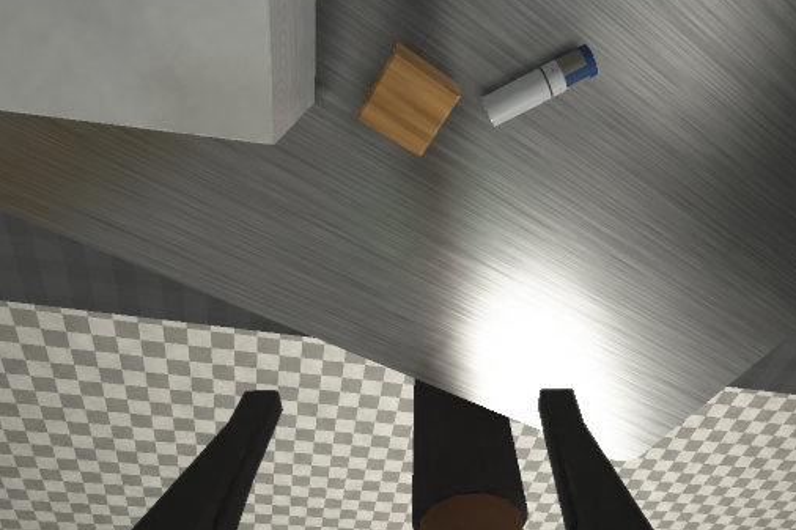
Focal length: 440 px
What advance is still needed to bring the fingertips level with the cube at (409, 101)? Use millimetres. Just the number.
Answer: 96
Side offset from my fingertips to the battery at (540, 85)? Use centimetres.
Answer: 5.0 right
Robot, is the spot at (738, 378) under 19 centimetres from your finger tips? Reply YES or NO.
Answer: NO.
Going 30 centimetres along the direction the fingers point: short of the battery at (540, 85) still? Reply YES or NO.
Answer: NO.
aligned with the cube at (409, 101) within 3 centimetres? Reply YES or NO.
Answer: NO.
